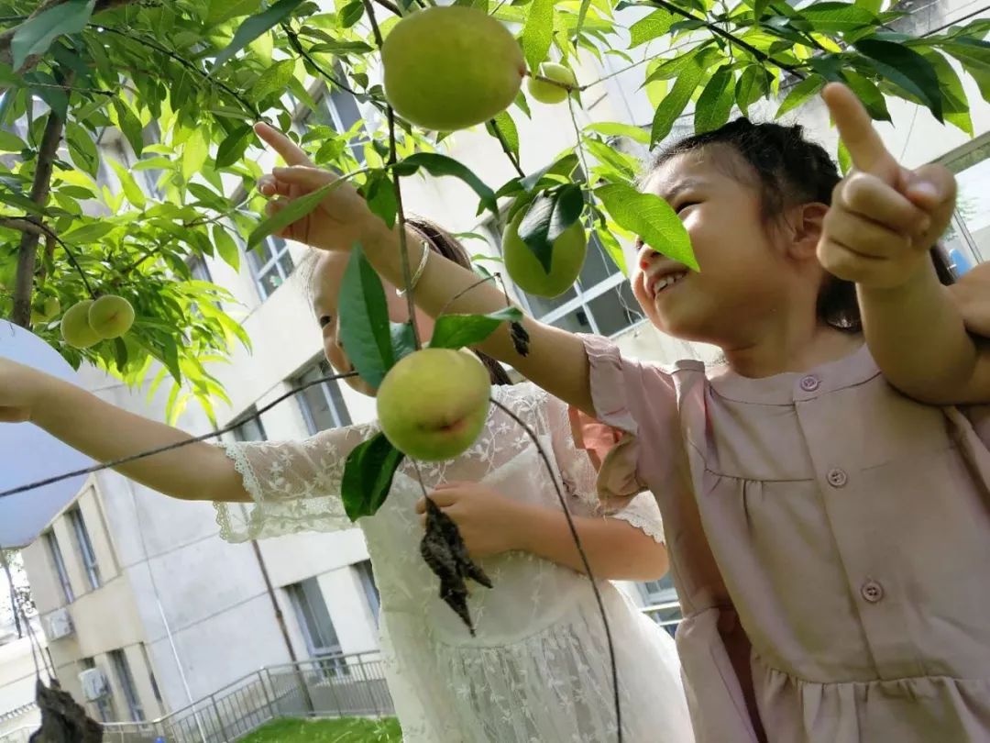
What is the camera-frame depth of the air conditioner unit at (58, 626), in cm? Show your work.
Opposite edges: (53, 610), (63, 638)
Real size parallel to the image plane ≈ 25.9 cm
Apparent size = sqrt((63 - 53)^2 + (638 - 610)^2) = 30 px
Focal length ≈ 770 px
Distance = focal length * real size / apparent size = 770 * 25.9 / 30 = 664.8 cm
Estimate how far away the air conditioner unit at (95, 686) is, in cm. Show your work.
Opposite edges: (88, 668), (98, 700)
Real size parallel to the image plane ≈ 26.0 cm
Apparent size = sqrt((98 - 88)^2 + (700 - 668)^2) = 34 px
Distance = focal length * real size / apparent size = 770 * 26.0 / 34 = 588.8 cm
